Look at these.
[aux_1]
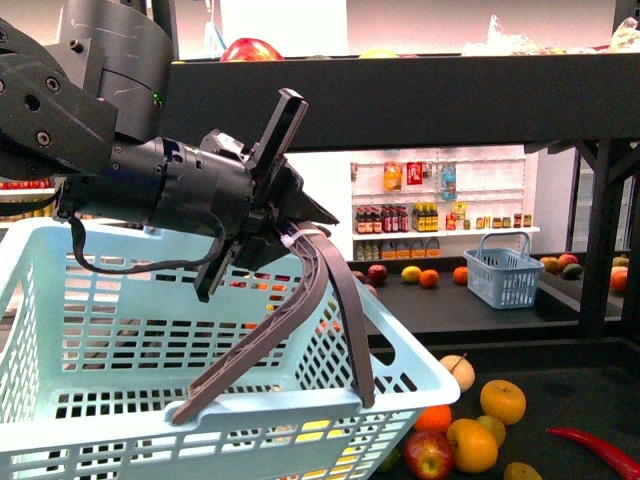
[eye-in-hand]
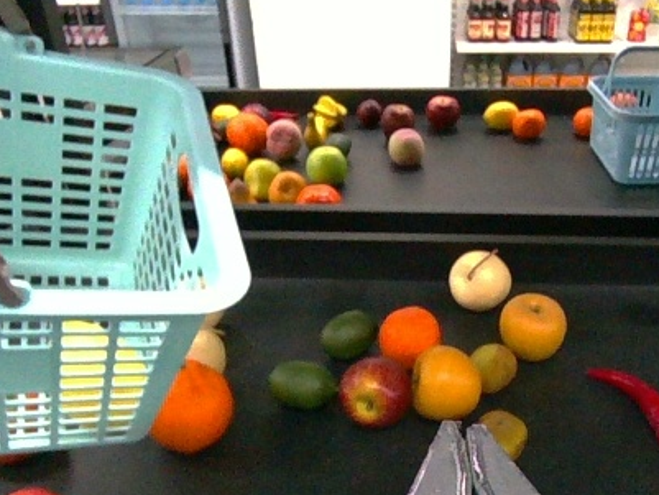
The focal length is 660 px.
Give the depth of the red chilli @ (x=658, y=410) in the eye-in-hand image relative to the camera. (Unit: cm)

68.9 cm from the camera.

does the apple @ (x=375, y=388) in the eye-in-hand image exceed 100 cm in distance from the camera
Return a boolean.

false

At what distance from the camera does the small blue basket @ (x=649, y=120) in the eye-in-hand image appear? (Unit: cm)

130.6 cm from the camera.

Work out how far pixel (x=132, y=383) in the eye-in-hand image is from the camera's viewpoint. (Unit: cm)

Depth: 44.1 cm.

